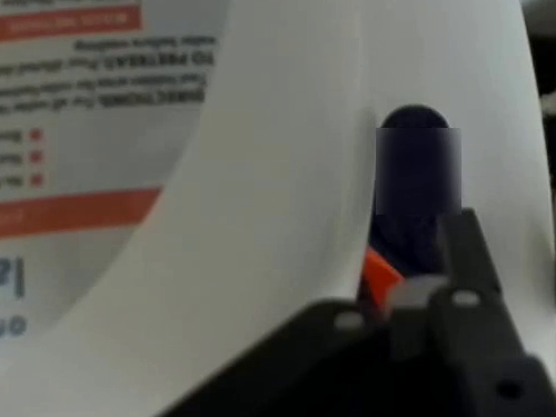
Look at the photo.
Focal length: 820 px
Query: How much further away from here is the spot at pixel (162, 277) than the spot at pixel (483, 249)? In cm, please.
Result: about 2.2 cm
Query: ok so the spot at pixel (267, 217) and the spot at pixel (298, 376), which one is further away from the camera in this shot
Result: the spot at pixel (267, 217)
Query: The spot at pixel (528, 386) is how far from the spot at pixel (12, 335)? In cm, please.
Result: about 10.6 cm
Query: How far off is the spot at pixel (354, 111) from whoever took this picture? In cm, please.
Result: about 17.3 cm
Query: I'd like the distance from the camera to the spot at pixel (12, 335). In cm, please.
Result: about 16.6 cm
Query: So how far is the spot at pixel (354, 111) from the spot at pixel (267, 217)? In cm, please.
Result: about 2.9 cm
Query: Say the depth of the spot at pixel (528, 386). In cm, please.
Result: about 9.6 cm
